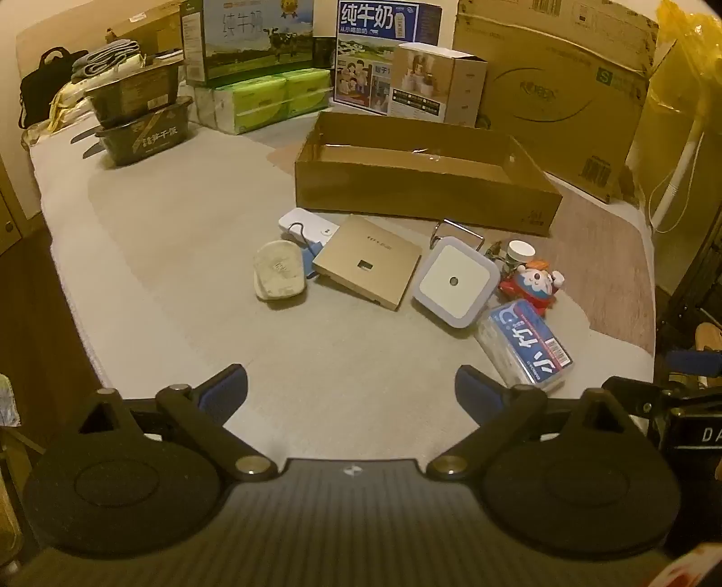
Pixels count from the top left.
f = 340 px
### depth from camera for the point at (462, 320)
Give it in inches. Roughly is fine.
11 inches.

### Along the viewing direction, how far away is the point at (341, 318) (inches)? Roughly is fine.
11 inches.

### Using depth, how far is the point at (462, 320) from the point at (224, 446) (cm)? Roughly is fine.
24 centimeters.

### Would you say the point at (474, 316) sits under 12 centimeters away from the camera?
Nope.

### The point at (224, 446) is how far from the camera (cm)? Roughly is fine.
6 centimeters.

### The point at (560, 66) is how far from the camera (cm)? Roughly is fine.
42 centimeters.

